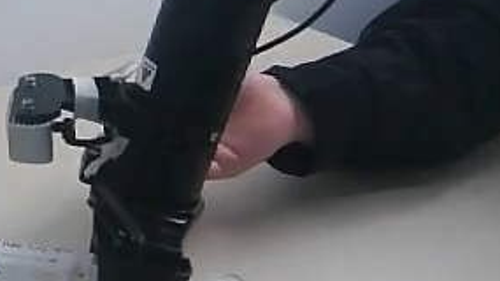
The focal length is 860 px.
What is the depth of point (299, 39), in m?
1.048
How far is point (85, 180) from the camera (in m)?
0.483
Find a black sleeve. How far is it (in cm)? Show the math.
Pixel: (441, 74)
Opposite edges: (402, 0), (496, 134)
Apparent span = sqrt((496 - 402)**2 + (134 - 0)**2) = 164 px
Real span ~ 15.1 cm
Depth = focal length * real span / apparent span = 860 * 15.1 / 164 = 79.2 cm
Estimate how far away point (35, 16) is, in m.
0.860
